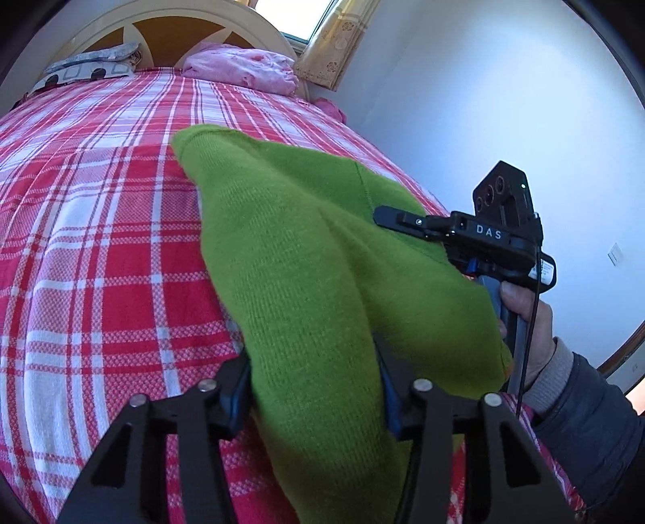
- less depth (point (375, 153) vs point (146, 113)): point (146, 113)
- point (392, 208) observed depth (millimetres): 198
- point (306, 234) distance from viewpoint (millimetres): 106
